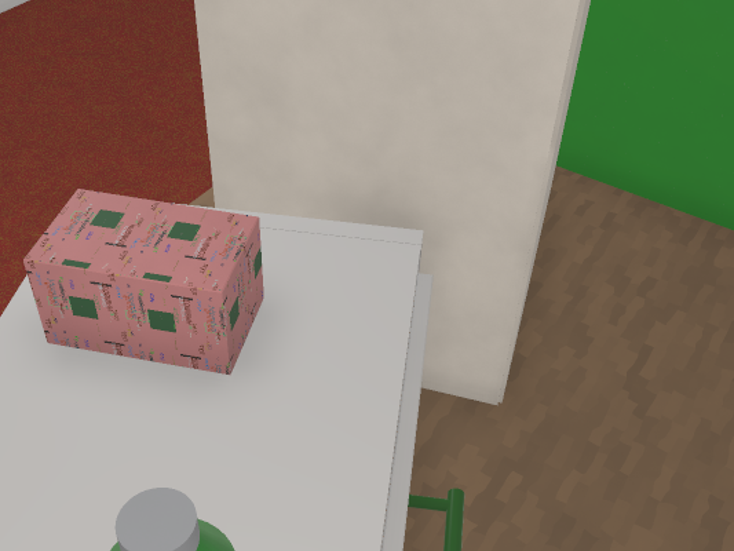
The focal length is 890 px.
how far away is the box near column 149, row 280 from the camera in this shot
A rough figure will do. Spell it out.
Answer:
Fifty-two centimetres
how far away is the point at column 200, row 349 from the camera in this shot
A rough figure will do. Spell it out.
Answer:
Fifty-five centimetres
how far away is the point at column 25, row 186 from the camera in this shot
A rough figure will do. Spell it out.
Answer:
Two hundred fifty centimetres
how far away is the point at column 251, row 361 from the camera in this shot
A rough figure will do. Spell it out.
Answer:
Fifty-seven centimetres
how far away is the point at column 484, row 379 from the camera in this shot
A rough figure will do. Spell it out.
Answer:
Eighty centimetres
